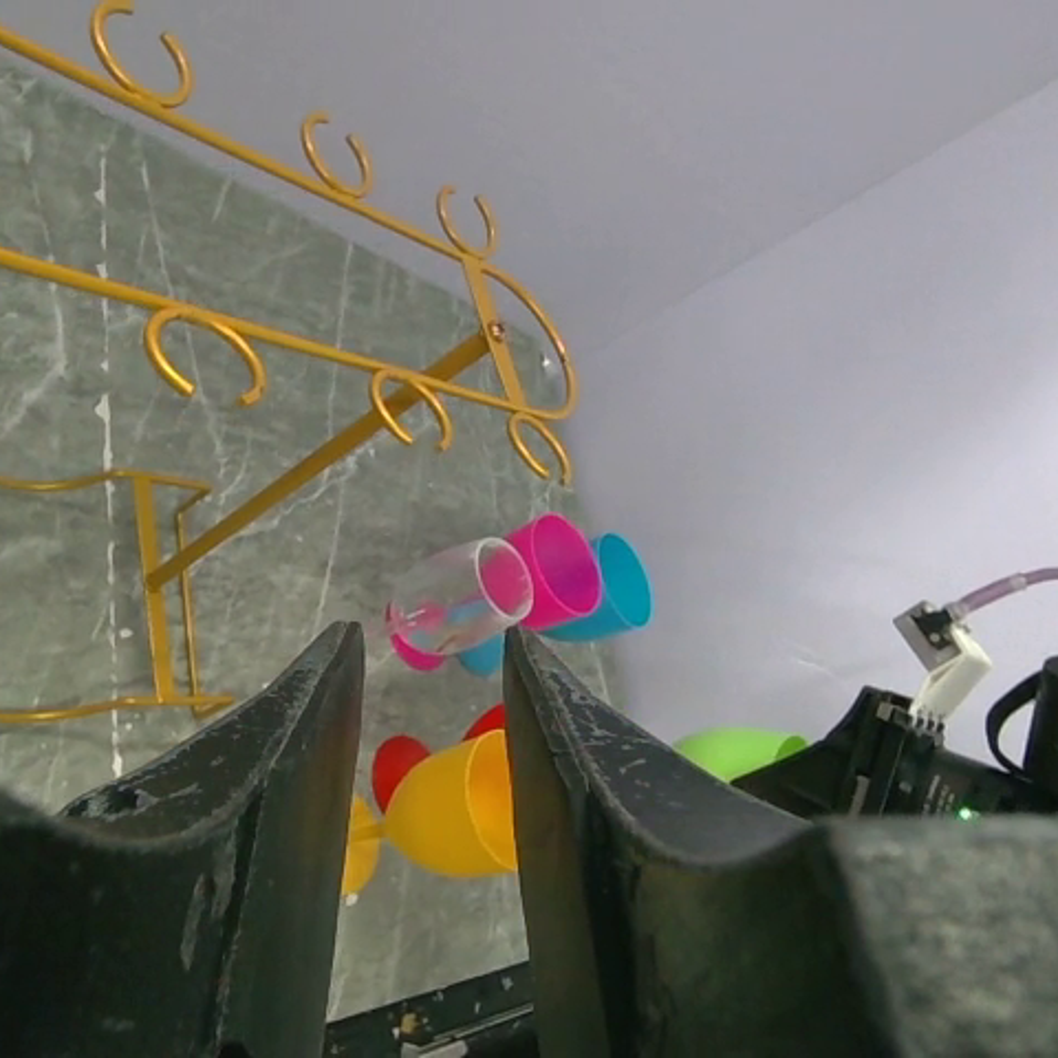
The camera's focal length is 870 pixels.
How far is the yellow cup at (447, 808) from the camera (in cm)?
49.8
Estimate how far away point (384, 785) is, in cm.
66.3
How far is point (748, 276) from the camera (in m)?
1.00
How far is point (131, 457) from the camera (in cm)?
60.8
